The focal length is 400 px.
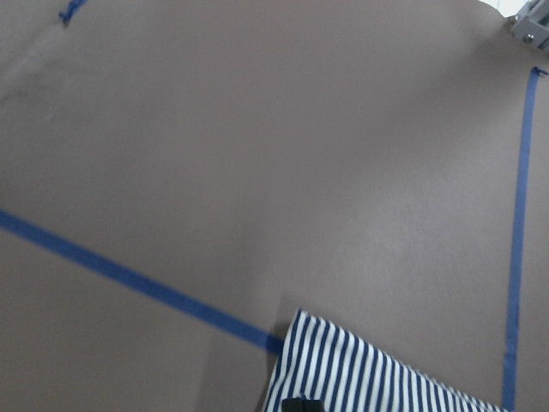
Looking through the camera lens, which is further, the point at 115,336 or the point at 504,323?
the point at 504,323

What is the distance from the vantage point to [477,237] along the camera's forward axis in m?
0.311

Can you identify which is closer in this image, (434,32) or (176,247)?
(176,247)

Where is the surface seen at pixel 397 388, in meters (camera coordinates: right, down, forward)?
(0.077, 0.112, 0.249)

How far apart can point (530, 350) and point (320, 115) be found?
23.2cm

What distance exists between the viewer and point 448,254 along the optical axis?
11.78 inches

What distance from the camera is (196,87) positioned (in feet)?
1.024

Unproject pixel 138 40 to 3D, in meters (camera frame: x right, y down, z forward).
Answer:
(-0.109, -0.134, 0.319)

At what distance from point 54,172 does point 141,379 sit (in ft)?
0.472

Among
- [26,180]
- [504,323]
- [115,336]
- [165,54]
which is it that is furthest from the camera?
[165,54]

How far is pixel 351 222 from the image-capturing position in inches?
11.52

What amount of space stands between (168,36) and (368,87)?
0.572 feet

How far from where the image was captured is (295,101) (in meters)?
0.327

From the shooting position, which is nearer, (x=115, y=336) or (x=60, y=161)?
(x=115, y=336)

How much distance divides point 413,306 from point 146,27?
11.74 inches

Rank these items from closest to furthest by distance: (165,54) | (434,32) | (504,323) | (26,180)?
(26,180) < (504,323) < (165,54) < (434,32)

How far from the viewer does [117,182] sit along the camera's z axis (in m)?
0.268

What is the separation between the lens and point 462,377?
0.263m

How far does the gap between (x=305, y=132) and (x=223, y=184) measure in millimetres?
82

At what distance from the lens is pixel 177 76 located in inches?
12.30

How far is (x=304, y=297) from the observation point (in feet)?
0.859

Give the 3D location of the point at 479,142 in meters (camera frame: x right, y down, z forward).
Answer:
(0.181, -0.059, 0.352)

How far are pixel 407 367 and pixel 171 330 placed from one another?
151mm
